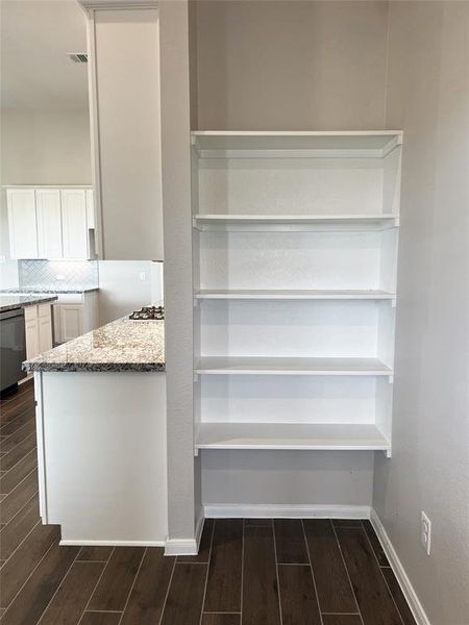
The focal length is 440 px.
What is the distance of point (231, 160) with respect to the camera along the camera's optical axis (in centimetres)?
222

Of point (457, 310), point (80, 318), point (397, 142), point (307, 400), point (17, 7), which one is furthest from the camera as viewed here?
point (80, 318)

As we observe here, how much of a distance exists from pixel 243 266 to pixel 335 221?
51 cm

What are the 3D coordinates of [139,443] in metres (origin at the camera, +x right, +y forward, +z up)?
(-0.46, 2.12, -0.64)

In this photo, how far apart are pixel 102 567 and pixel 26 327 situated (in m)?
3.35

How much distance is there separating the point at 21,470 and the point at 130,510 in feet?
4.13

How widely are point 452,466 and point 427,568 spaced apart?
1.61 feet

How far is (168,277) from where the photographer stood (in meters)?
1.97

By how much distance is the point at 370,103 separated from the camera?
2.19 m

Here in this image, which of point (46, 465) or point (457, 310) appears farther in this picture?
point (46, 465)

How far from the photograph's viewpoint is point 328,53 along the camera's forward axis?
7.13 ft

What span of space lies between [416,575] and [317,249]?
151 cm

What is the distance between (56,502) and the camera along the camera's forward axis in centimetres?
215

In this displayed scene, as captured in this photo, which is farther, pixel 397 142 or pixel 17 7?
pixel 17 7

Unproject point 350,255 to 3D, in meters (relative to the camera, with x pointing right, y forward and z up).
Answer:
(0.61, 2.27, 0.30)

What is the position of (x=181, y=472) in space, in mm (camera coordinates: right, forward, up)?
(-251, 2078, -764)

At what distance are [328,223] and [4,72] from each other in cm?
399

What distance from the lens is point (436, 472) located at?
1.57 m

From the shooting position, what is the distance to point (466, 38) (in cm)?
137

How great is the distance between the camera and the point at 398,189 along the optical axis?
6.51 feet

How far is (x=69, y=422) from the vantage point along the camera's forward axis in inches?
83.1

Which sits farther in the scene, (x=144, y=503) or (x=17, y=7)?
(x=17, y=7)

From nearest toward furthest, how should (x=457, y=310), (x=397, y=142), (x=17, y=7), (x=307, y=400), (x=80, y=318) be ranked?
(x=457, y=310)
(x=397, y=142)
(x=307, y=400)
(x=17, y=7)
(x=80, y=318)
